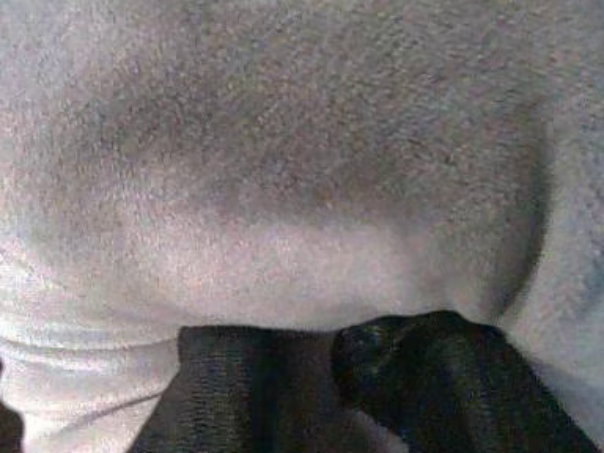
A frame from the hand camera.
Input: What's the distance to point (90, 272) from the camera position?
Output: 7.5 cm
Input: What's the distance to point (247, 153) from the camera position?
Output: 6.4 cm
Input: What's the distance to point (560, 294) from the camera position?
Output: 7.4 cm
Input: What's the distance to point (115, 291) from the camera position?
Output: 7.8 cm
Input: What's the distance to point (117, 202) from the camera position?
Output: 6.8 cm
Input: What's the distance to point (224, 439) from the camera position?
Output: 6.5 cm
